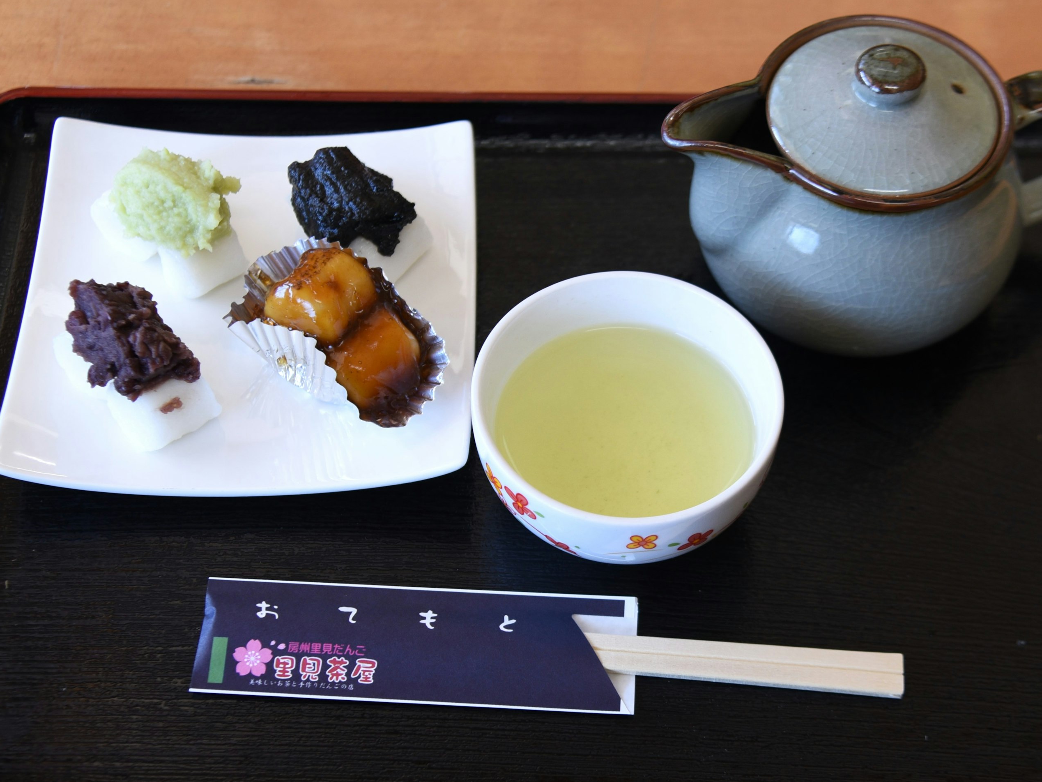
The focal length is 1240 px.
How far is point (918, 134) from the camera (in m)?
0.356
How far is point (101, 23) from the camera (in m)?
0.494
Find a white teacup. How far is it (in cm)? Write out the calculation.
Location: (627, 313)
Edge pixels: (608, 562), (643, 272)
Apparent size = sqrt((643 - 608)^2 + (562 - 272)^2) = 292 px
Physical size: about 8.7 cm
Distance = focal length * physical size / apparent size = 1240 * 8.7 / 292 = 36.9 cm
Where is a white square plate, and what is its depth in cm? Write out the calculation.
Location: (238, 377)
Edge pixels: (10, 377), (470, 273)
Apparent size = sqrt((470 - 10)^2 + (377 - 273)^2) = 472 px
Physical size: about 15.1 cm
Distance = focal length * physical size / apparent size = 1240 * 15.1 / 472 = 39.7 cm
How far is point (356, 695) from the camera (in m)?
0.368
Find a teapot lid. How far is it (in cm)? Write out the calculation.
Location: (886, 111)
Edge pixels: (760, 79), (1009, 139)
Apparent size = sqrt((1009 - 760)^2 + (139 - 79)^2) = 256 px
Physical size: about 7.4 cm
Distance = focal length * physical size / apparent size = 1240 * 7.4 / 256 = 35.8 cm
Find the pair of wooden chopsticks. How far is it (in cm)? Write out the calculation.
Location: (755, 665)
Edge pixels: (591, 645), (903, 677)
Apparent size = sqrt((903 - 591)^2 + (677 - 645)^2) = 314 px
Physical size: about 9.5 cm
Distance = focal length * physical size / apparent size = 1240 * 9.5 / 314 = 37.5 cm
